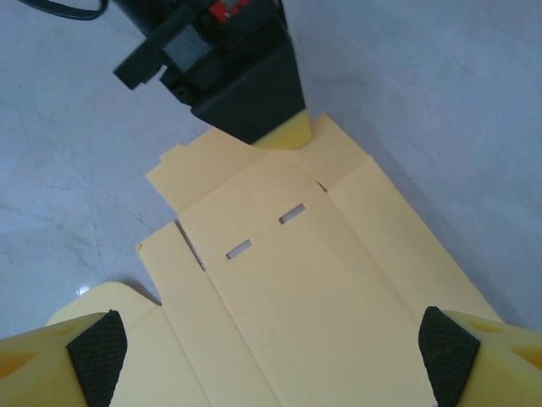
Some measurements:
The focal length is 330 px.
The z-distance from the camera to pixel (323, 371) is 21 cm.
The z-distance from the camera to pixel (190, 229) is 25 cm.
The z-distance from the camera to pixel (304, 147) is 25 cm.
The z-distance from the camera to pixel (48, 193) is 28 cm.
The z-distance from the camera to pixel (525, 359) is 7 cm.
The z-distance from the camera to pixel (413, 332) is 21 cm.
